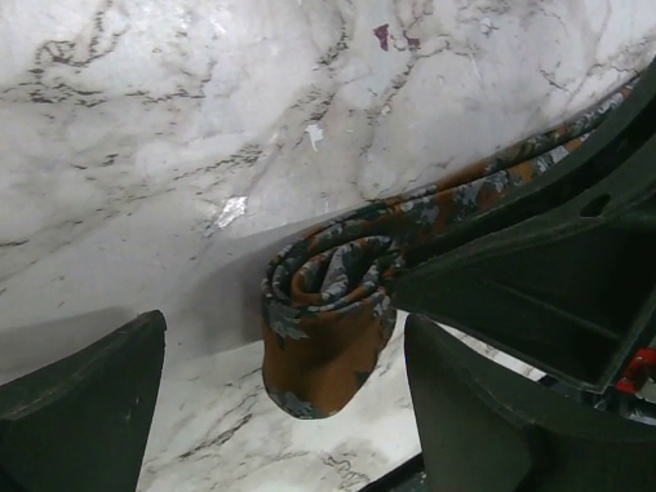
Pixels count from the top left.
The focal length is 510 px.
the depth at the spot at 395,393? 0.250 metres
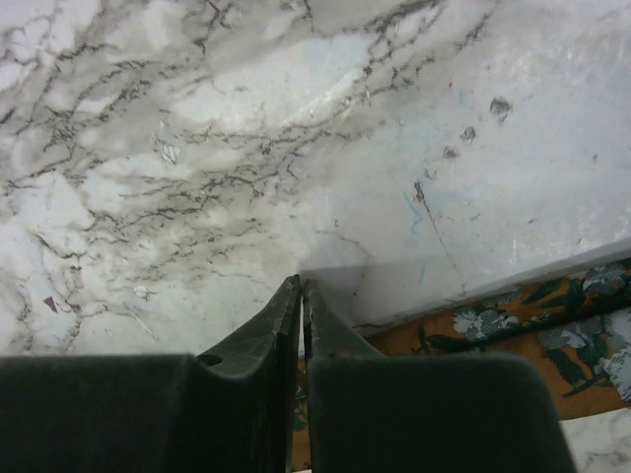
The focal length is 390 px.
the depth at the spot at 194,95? 0.143 metres
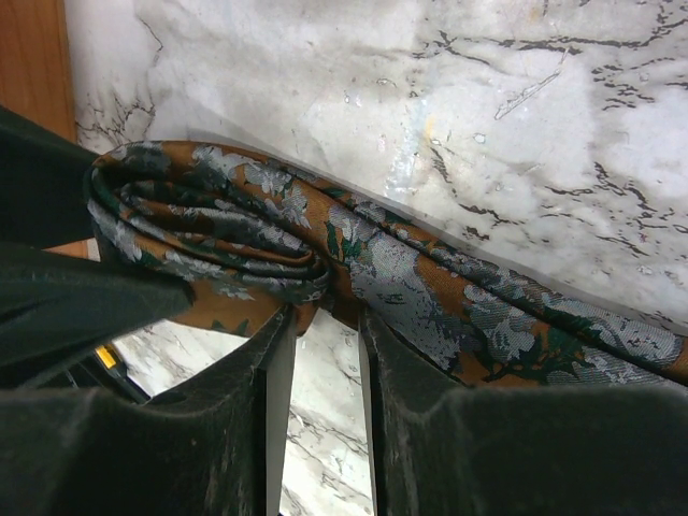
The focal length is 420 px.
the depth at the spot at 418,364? 0.092 metres
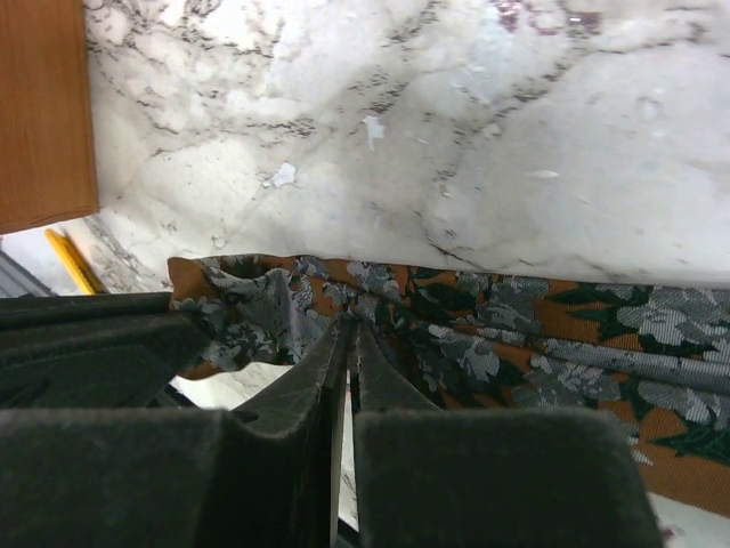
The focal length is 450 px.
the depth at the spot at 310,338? 0.157 metres
